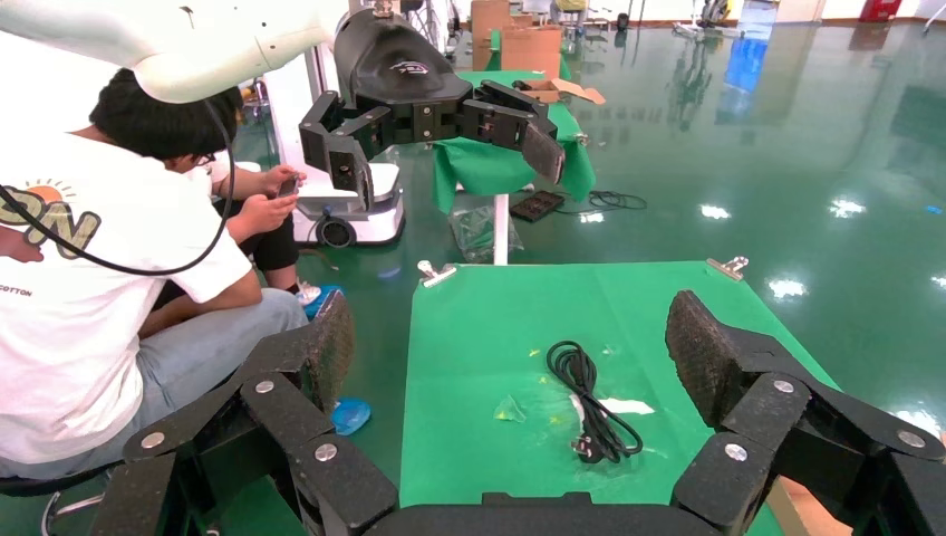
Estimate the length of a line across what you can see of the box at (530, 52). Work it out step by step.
True size ≈ 31.8 cm
Edge pixels: (502, 52), (560, 52)
Apparent size = 560 − 502 = 58 px
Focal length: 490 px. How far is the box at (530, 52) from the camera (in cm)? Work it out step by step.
Depth = focal length × true size / apparent size = 490 × 31.8 / 58 = 268.7 cm
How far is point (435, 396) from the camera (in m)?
0.647
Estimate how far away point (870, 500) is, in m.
0.087
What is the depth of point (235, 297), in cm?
100.2
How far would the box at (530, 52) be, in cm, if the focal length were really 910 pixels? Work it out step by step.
Depth = focal length × true size / apparent size = 910 × 31.8 / 58 = 498.9 cm
